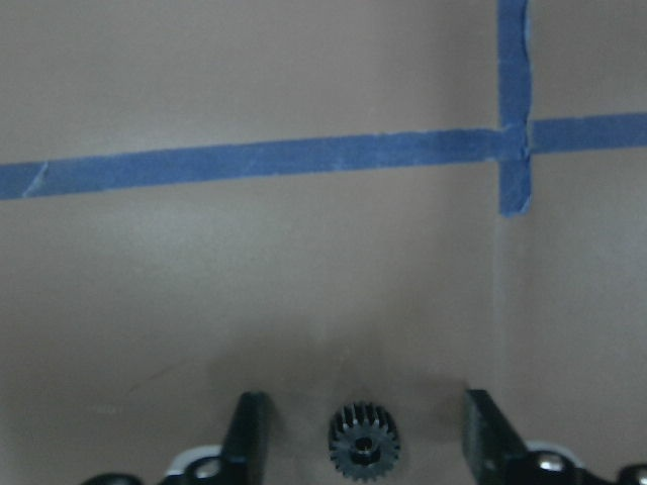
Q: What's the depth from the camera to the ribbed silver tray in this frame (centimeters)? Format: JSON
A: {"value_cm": null}
